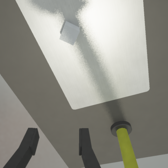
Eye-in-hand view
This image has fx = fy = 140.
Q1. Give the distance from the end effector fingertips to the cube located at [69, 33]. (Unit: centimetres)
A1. roughly 28.0 cm

